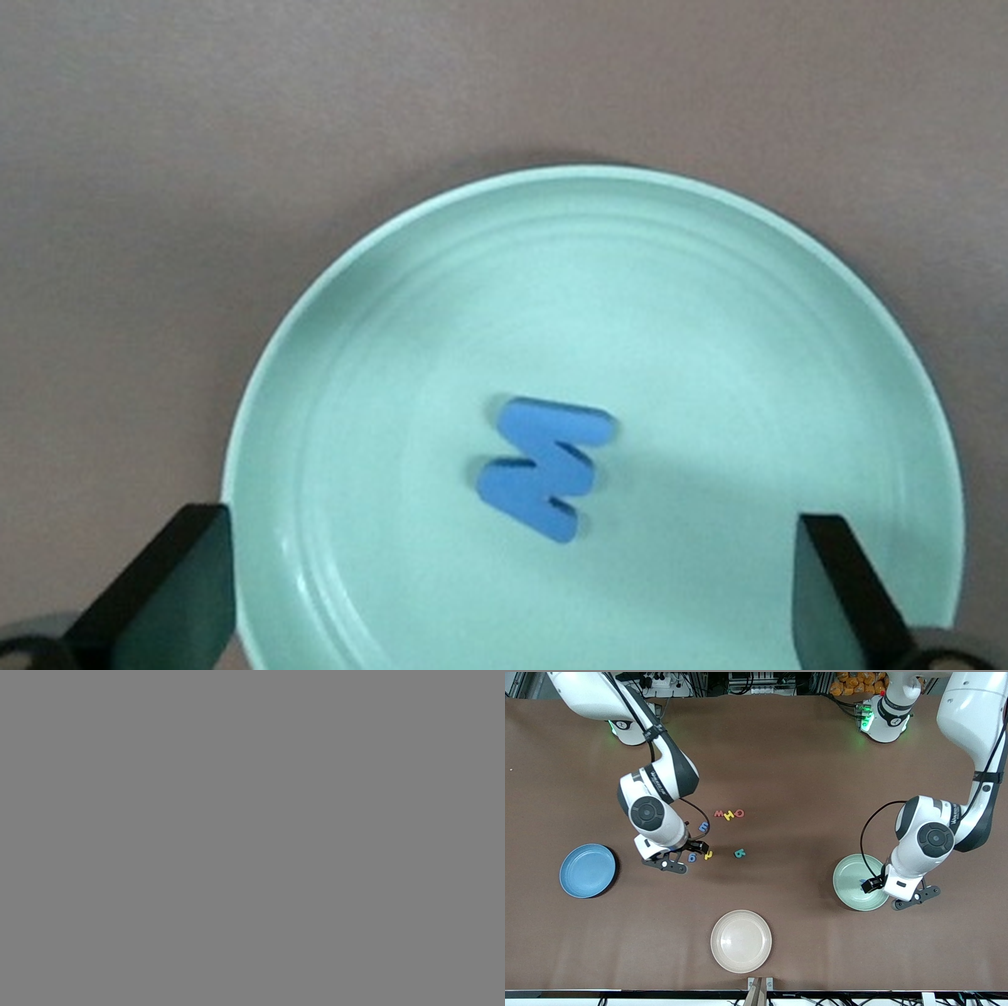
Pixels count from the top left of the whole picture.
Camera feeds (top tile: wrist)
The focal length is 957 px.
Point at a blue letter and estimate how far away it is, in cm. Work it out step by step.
Position in the image: (544, 465)
Edges: (518, 522), (564, 402)
Span in pixels = sqrt((564 - 518)^2 + (522 - 402)^2) = 129 px
Actual span: about 3.7 cm
Distance = focal length * actual span / span in pixels = 957 * 3.7 / 129 = 27.4 cm
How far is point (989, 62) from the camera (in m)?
0.27
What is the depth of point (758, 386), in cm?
27.2
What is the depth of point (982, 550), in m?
0.28
